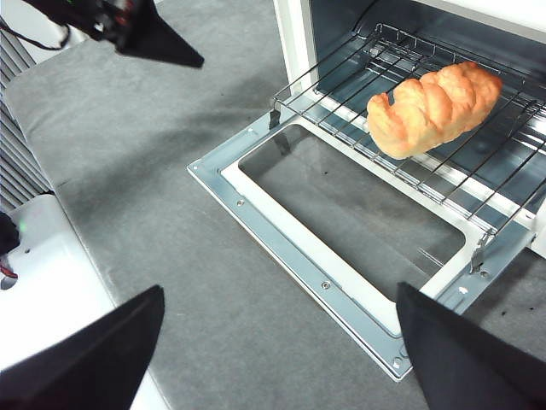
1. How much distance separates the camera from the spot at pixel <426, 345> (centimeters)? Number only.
10.1
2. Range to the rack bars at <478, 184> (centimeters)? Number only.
33.3
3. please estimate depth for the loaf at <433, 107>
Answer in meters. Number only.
0.302
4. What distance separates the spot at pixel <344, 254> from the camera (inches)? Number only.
14.7
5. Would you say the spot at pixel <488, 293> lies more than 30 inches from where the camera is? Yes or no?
No.
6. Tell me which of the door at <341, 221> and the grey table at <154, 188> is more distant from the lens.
grey table
